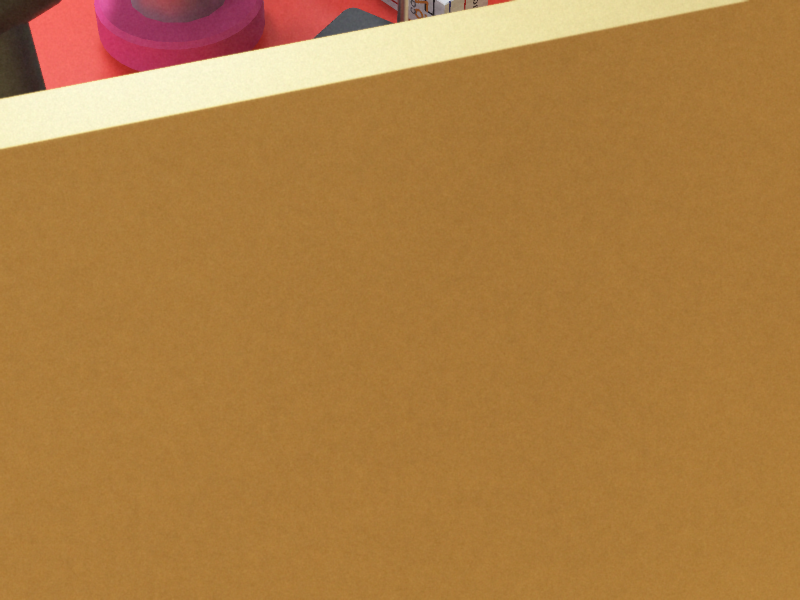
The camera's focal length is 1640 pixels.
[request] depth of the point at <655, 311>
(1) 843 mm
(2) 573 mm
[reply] 2
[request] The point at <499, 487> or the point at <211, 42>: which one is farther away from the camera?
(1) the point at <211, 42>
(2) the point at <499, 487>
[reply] 1
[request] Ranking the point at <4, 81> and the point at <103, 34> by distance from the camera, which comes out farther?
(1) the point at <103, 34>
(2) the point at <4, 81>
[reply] 1
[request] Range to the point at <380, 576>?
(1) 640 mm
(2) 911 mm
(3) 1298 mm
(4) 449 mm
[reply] 1
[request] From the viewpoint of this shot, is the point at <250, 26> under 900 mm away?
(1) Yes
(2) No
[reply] 2
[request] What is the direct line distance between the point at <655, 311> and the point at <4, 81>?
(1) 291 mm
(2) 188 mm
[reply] 1
